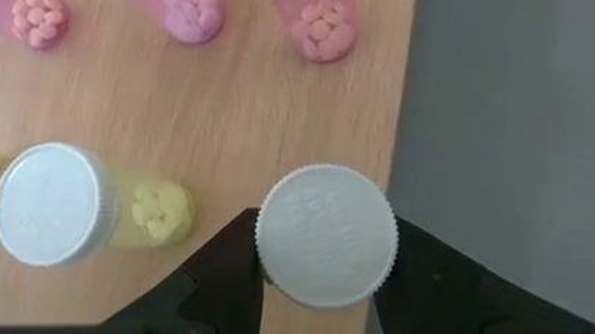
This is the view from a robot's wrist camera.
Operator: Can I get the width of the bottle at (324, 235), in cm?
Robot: 3 cm
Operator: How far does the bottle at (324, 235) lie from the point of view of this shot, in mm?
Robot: 90 mm
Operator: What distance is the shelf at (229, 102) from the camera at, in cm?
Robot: 16 cm
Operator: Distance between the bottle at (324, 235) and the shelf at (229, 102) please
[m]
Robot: 0.08 m
